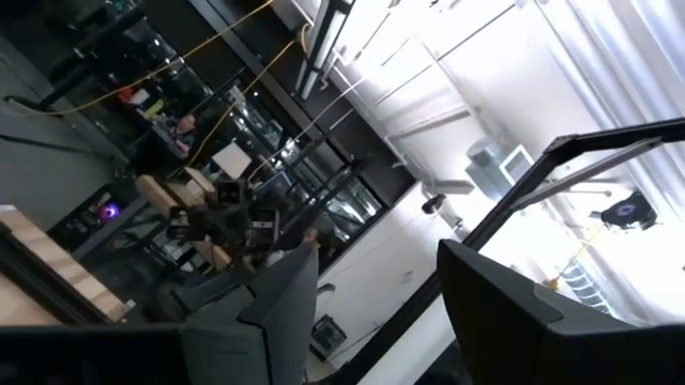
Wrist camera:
- estimated depth of pixel (183, 316): 2 ft.
- pixel (513, 250) camera depth: 13 ft.
- pixel (183, 316) ↔ pixel (442, 173) distance: 15 ft.
